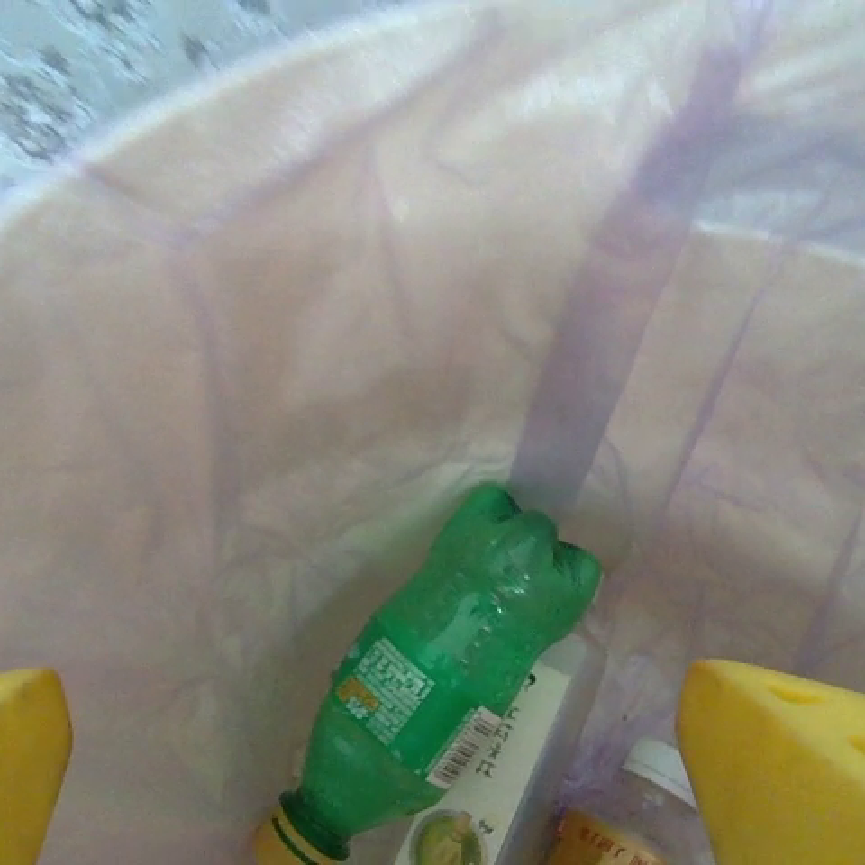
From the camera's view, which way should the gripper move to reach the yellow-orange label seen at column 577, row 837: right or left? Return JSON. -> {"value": "right"}
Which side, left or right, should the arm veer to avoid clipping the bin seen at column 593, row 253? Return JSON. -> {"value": "left"}
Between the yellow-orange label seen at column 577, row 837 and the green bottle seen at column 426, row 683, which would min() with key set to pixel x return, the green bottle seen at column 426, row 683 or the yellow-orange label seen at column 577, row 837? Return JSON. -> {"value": "the green bottle"}
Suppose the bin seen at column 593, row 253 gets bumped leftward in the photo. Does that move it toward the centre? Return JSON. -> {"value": "yes"}
